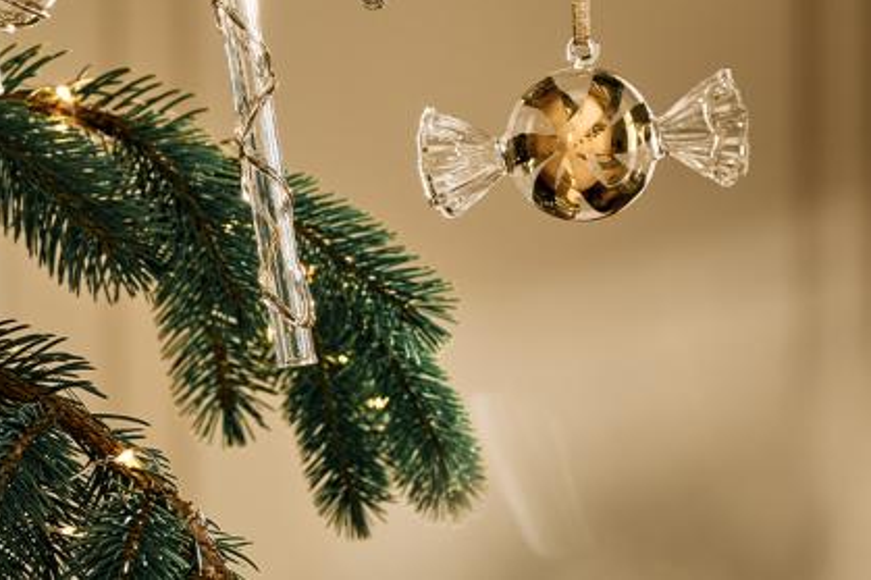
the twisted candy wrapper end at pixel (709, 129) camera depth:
54.4 cm
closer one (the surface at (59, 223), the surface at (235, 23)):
The surface at (235, 23)
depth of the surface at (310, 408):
62.2 cm
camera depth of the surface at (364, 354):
60.9 cm
